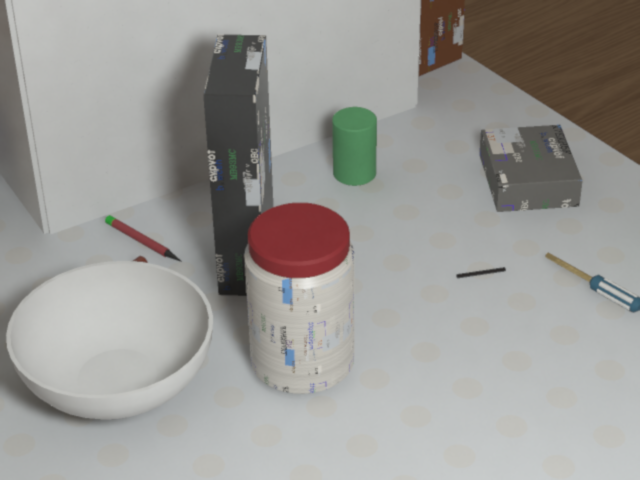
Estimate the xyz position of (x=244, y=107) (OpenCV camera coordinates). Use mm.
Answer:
(-54, -94, 1039)

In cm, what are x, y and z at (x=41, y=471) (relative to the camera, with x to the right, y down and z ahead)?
(-19.1, 15.9, 100.7)

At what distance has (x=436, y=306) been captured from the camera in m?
1.136

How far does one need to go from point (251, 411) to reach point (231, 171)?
17.5 centimetres

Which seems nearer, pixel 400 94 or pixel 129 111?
pixel 129 111

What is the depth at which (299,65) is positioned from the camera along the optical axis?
4.123 feet

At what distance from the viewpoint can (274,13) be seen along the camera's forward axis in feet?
3.978

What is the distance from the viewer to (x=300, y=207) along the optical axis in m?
1.032

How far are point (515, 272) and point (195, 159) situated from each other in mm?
291

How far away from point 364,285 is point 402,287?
0.030m

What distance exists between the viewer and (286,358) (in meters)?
1.035

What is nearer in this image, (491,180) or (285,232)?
(285,232)

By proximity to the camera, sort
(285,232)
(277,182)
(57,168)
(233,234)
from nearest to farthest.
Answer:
(285,232) < (233,234) < (57,168) < (277,182)

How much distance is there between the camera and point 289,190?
4.127ft

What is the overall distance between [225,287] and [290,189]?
0.148 metres

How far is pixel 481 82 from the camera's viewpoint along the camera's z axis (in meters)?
1.389

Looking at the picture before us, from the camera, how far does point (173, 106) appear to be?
3.969 ft
